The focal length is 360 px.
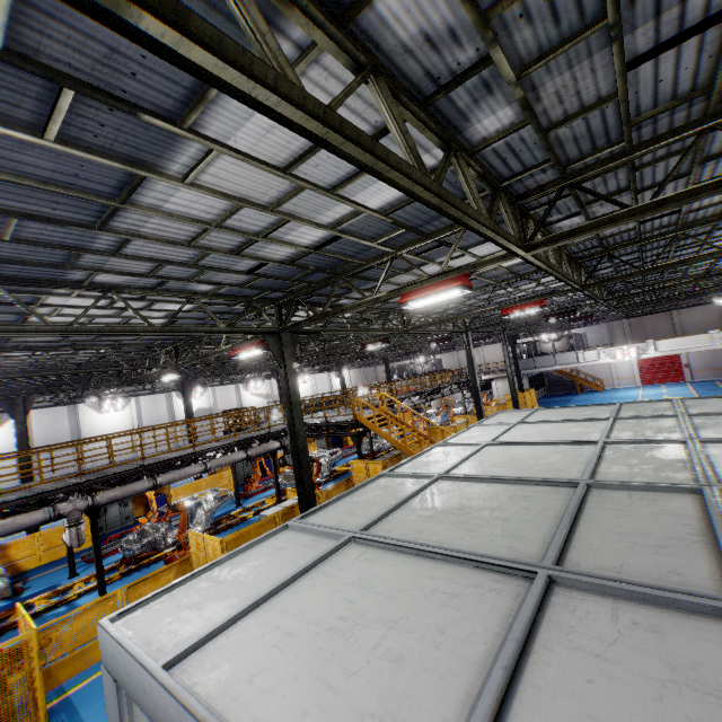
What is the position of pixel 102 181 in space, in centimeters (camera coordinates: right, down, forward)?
(-333, -232, 464)

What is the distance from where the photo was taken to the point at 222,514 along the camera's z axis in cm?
1983

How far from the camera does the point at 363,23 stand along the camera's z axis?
3.14 metres

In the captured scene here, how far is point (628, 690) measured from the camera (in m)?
1.69

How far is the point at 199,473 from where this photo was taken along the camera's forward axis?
15039 millimetres

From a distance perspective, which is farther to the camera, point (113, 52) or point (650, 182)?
point (650, 182)

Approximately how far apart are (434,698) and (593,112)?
655cm

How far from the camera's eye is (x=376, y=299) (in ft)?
30.7

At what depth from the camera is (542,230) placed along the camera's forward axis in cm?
890

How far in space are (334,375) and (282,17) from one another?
181ft

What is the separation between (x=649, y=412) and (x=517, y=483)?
4878mm

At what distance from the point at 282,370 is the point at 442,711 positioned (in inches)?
408

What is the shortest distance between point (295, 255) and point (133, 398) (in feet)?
113

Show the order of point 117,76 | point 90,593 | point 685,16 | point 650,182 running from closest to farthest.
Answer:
point 117,76
point 685,16
point 650,182
point 90,593

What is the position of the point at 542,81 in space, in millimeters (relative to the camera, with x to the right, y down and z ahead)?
(2096, -3233, 4180)

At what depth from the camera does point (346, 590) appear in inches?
113

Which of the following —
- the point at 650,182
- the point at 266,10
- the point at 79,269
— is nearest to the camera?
the point at 266,10

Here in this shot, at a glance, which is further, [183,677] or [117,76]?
[117,76]

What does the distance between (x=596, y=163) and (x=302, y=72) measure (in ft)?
17.8

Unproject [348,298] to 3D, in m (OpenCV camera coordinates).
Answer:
(-0.48, -2.30, 13.27)

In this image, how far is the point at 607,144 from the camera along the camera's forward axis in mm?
5777

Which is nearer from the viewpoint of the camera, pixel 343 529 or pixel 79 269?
pixel 343 529

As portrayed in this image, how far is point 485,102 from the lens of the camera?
4359 mm
